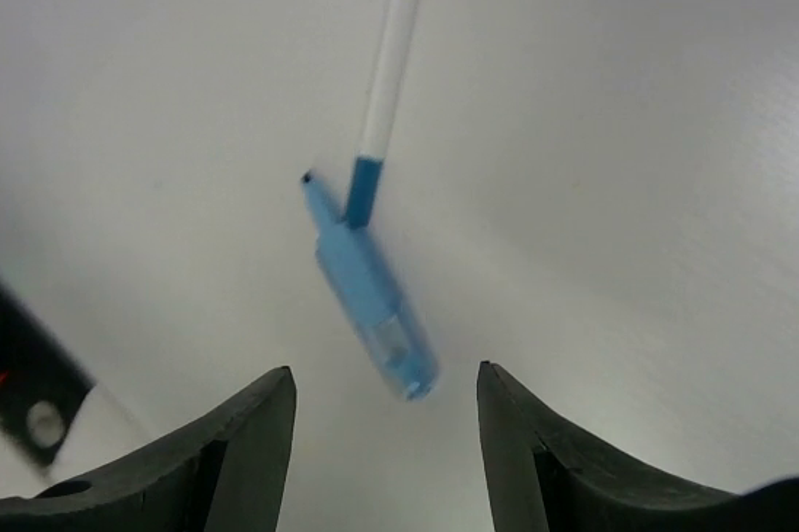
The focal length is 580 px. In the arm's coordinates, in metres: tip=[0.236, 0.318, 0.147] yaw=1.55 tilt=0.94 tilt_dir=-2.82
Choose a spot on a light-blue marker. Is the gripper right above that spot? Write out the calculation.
Light-blue marker: pixel (375, 308)
Going straight down, the gripper lands at: (506, 344)
Error right in the image ≈ -0.058 m
Error up in the image ≈ 0.016 m
Image right, in the arm's axes = (cos(yaw), sin(yaw)) = (cos(1.55), sin(1.55)) = (0.021, 1.000)
Image up, in the arm's axes = (-sin(yaw), cos(yaw)) = (-1.000, 0.021)
Move = error right × image right + error up × image up = -0.058 × (0.021, 1.000) + 0.016 × (-1.000, 0.021) = (-0.017, -0.058) m
Target = tip + move = (0.236, 0.318) + (-0.017, -0.058) = (0.219, 0.260) m
Distance to move = √((-0.017)² + (-0.058)²) = 0.060 m
Lined up (within 0.02 m)? 0.060 ≥ 0.02, so no
